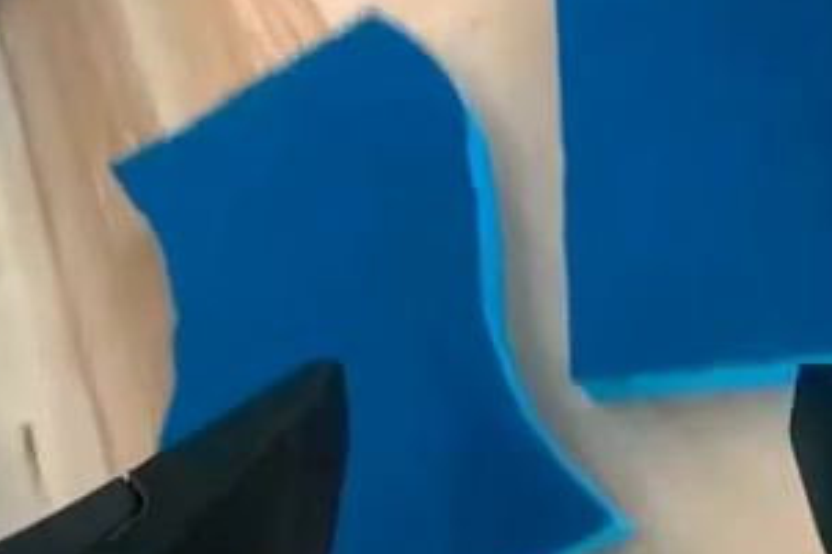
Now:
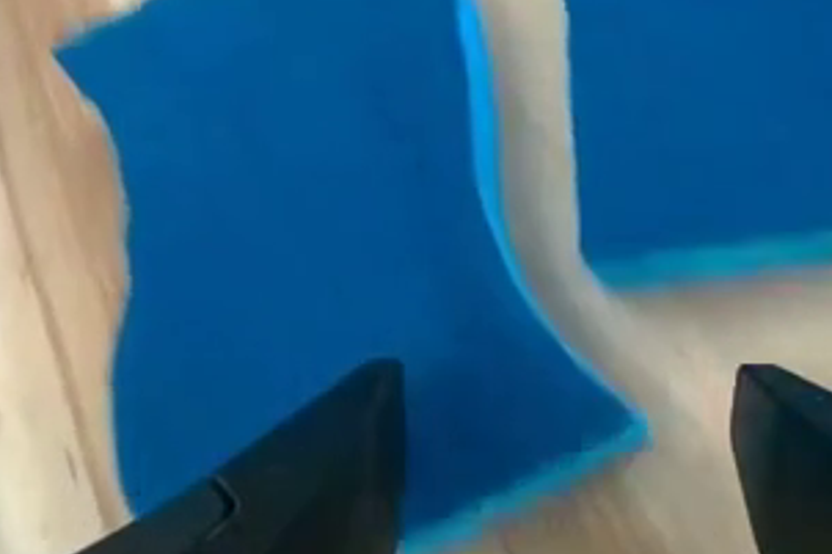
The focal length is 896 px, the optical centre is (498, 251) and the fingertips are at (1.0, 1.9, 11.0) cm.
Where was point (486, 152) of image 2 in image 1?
[490, 275]
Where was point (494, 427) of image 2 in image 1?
[489, 520]
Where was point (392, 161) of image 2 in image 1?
[408, 284]
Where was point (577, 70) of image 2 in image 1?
[570, 194]
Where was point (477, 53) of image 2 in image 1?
[484, 184]
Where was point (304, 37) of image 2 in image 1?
[334, 168]
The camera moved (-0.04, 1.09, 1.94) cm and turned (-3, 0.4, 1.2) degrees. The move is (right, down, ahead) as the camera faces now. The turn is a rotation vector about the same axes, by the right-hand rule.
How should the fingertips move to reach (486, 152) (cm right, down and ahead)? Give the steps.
Same point in image 1: (490, 275)
Lens distortion: small
With the camera's turn undone = (490, 275) rotated by (3, -0.4, -1.2) degrees = (484, 228)
Shift in y = 228 - 152 = 76 px
Pixels from centre = 228 - 251 = -23 px
Depth = (focal length × move down - pixels from centre × move ahead) / shift = (896 × 1.09 - (-23) × 1.94) / 76 = (976.64 - (-44.62)) / 76 = 1021.26 / 76 = 13.4 cm
Right of the camera = (x - centre x) × depth / focal length = (486 - 498) × 13.4 / 896 = -0.2 cm
Down from the camera = (y - centre y) × depth / focal length = (152 - 251) × 13.4 / 896 = -1.5 cm
From the fingertips = (right, down, depth) - fingertips = (-0.2, -1.5, 13.4) - (1.0, 1.9, 11.0) = (-1.2, -3.4, 2.4) cm
If I closed now, would that point be between the fingertips? no
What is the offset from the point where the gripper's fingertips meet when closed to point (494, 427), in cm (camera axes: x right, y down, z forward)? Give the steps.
Same point in image 1: (489, 520)
Lens distortion: small
With the camera's turn undone = (489, 520) rotated by (3, -0.4, -1.2) degrees = (488, 470)
Shift in y = 470 - 427 = 43 px
Pixels from centre = 470 - 251 = 219 px
Depth = (focal length × move down - pixels from centre × move ahead) / shift = (896 × 1.09 - 219 × 1.94) / 43 = (976.64 - 424.86) / 43 = 551.78 / 43 = 12.8 cm
Right of the camera = (x - centre x) × depth / focal length = (494 - 498) × 12.8 / 896 = -0.1 cm
Down from the camera = (y - centre y) × depth / focal length = (427 - 251) × 12.8 / 896 = 2.5 cm
From the fingertips = (right, down, depth) - fingertips = (-0.1, 2.5, 12.8) - (1.0, 1.9, 11.0) = (-1.1, 0.6, 1.8) cm
If I closed now, would that point be between the fingertips? no
